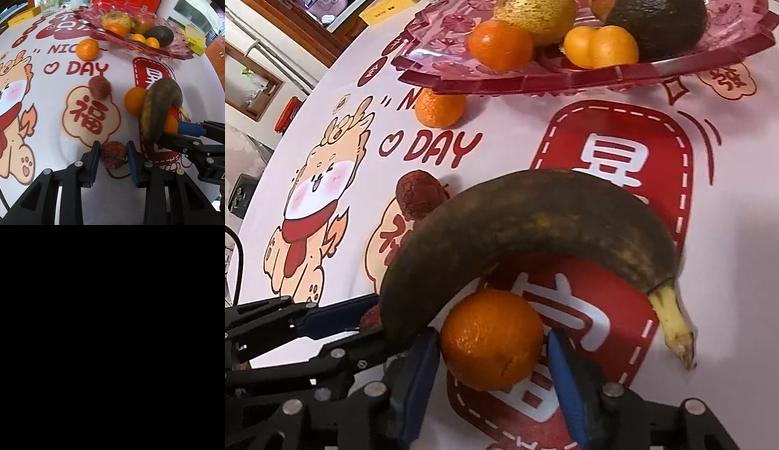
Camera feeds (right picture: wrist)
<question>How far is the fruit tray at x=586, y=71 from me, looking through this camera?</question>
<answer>9.4 cm</answer>
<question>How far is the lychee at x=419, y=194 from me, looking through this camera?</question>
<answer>17.0 cm</answer>
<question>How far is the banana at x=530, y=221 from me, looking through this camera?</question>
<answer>10.3 cm</answer>
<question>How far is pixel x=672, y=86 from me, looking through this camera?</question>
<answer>15.5 cm</answer>
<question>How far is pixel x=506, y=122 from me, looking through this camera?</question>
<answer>19.7 cm</answer>
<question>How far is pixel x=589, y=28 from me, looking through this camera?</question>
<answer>15.8 cm</answer>
